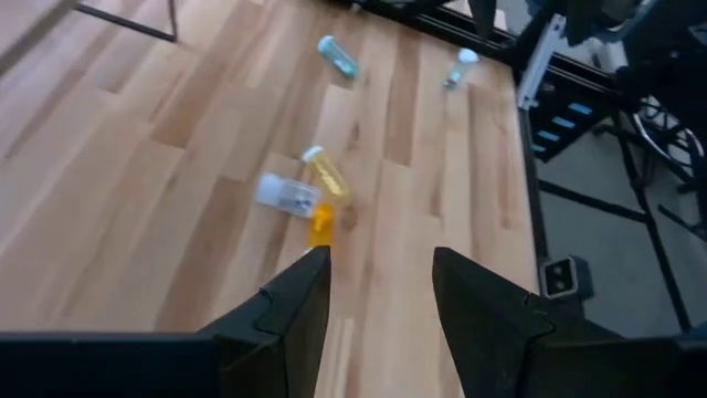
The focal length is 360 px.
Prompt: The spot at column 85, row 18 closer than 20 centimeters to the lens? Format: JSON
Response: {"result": false}

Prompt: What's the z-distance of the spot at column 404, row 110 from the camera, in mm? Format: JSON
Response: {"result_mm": 523}

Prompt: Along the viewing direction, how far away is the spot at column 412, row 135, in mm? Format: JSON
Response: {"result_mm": 503}

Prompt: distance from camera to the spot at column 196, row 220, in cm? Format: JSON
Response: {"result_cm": 36.0}

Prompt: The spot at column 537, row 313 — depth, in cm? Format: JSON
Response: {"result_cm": 6.5}

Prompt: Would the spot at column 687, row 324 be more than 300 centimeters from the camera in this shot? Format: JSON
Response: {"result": false}

